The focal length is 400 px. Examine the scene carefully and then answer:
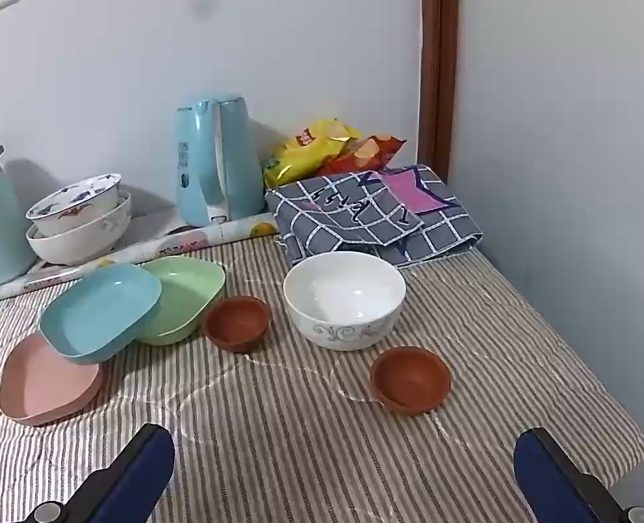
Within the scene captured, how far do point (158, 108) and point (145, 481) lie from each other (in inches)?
27.69

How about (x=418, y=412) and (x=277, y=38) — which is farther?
(x=277, y=38)

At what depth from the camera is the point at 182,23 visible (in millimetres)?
583

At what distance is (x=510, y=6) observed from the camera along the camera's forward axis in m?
0.501

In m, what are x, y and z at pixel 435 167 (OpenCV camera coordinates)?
(0.243, -0.208, 0.832)

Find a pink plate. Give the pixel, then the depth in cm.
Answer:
(48,385), 36.4 cm

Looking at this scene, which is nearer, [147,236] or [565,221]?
[565,221]

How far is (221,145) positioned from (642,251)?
1.953ft

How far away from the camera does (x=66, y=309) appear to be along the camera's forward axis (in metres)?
0.412

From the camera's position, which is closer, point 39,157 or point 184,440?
point 184,440

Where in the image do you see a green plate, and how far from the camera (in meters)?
[181, 297], 0.490 meters

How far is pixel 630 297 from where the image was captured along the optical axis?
408mm

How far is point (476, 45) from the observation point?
618 mm

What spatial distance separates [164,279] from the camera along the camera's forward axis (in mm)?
515

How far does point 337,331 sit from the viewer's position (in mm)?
359

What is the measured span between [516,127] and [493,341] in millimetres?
381

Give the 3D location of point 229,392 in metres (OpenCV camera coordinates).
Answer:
(-0.090, 0.124, 0.364)

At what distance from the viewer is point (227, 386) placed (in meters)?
0.370

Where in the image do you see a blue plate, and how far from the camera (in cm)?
(100, 310), 41.7 cm

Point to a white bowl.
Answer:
(345, 299)

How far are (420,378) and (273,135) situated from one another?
55.5 centimetres
